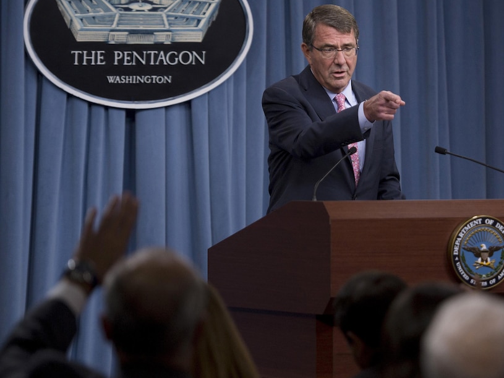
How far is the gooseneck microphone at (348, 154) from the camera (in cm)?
878.8
